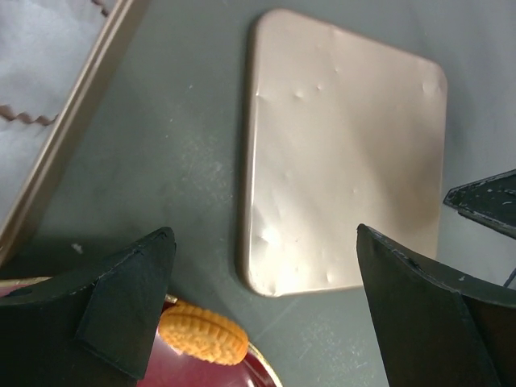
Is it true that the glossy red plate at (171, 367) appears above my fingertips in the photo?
no
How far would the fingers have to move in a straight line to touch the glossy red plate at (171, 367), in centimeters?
roughly 10.1 centimeters
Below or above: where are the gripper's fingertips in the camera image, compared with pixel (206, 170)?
below
